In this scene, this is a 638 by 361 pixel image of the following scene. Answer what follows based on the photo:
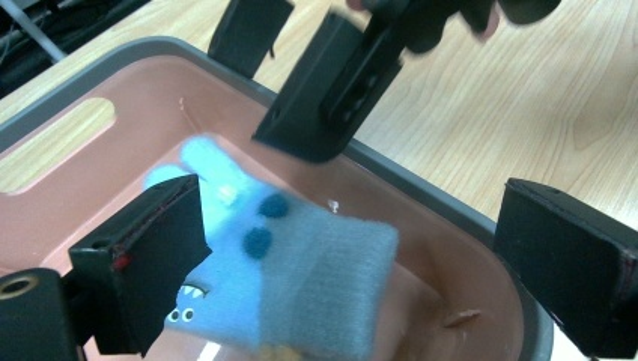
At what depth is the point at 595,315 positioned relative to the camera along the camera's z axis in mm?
65

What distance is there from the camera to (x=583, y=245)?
2.63 inches

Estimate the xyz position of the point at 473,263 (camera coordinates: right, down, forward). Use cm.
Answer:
(6.6, 3.6, 13.8)

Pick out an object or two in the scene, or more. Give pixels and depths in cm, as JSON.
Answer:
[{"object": "blue glove", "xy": [301, 263], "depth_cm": 13.5}]

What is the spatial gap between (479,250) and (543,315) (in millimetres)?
30

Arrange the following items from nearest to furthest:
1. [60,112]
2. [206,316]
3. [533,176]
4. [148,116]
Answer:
[206,316] → [60,112] → [533,176] → [148,116]

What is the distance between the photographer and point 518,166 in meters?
0.224

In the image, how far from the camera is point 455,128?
246mm

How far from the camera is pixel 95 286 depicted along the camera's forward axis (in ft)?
0.173

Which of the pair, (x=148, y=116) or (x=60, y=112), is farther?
(x=148, y=116)

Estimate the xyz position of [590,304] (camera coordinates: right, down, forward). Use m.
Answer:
(0.055, 0.025, 0.066)

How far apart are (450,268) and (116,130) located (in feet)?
0.755

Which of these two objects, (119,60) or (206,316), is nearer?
(206,316)

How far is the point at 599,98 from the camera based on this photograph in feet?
0.801

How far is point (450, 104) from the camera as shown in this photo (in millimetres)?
258

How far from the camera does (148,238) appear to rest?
0.201ft

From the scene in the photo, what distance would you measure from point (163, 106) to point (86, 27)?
1.725 m

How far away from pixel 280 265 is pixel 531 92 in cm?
24.3
